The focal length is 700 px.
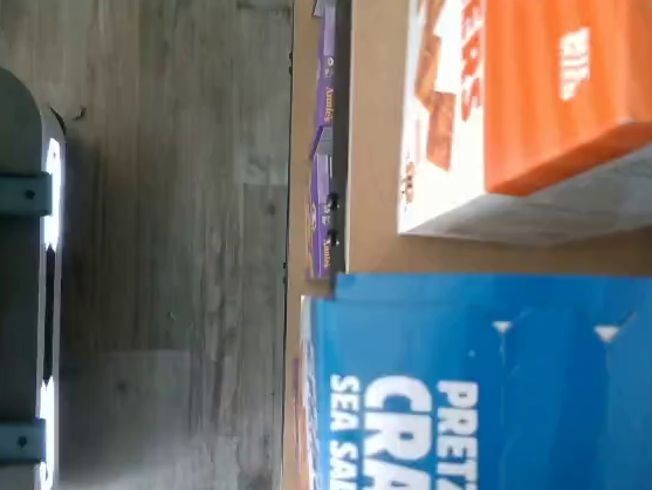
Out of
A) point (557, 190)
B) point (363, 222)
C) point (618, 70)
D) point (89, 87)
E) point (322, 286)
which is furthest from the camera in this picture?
point (89, 87)

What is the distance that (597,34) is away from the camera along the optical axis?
13.9 centimetres

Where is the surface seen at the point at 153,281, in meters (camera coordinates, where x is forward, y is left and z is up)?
(1.030, 0.252, -0.054)

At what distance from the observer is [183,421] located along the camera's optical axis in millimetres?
1016

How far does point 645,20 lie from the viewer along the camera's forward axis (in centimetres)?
12.9

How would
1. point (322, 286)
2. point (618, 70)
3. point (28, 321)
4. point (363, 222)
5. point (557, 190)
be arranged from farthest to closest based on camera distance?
point (322, 286) → point (28, 321) → point (363, 222) → point (557, 190) → point (618, 70)

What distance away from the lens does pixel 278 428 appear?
102.9 cm

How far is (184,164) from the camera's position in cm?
105.0

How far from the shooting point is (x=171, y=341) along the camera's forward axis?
3.363 ft

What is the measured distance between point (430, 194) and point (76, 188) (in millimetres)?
860

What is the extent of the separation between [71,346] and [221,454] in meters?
0.27

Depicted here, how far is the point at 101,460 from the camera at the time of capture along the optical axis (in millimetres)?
1001

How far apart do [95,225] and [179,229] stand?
120 millimetres

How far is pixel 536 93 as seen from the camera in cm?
16.8

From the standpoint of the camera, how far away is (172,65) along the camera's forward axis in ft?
3.48

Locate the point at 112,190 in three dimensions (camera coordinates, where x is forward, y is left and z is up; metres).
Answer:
(1.035, 0.311, 0.079)

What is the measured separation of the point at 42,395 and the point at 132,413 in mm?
330

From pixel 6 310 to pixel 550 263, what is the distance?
1.791 feet

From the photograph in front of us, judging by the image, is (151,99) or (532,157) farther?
(151,99)

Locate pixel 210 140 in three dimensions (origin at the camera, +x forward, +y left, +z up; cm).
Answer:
(105.7, 17.3, 15.6)

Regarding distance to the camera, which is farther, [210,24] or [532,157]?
[210,24]

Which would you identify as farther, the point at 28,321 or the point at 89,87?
the point at 89,87

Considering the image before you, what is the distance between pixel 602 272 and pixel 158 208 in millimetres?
797
